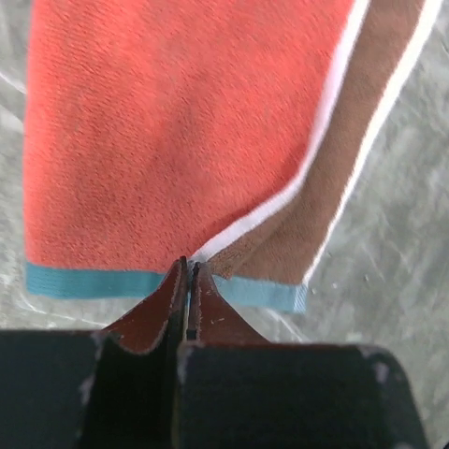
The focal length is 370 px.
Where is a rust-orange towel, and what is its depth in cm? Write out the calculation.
Location: (179, 112)
Edge pixels: (24, 148), (316, 148)
Size in pixels = 316 - 24 = 292 px
True size ≈ 11.6 cm
Depth = focal length * true size / size in pixels = 370 * 11.6 / 292 = 14.7 cm
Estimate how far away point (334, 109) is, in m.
0.147
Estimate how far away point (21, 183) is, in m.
0.149
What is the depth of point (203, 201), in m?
0.151
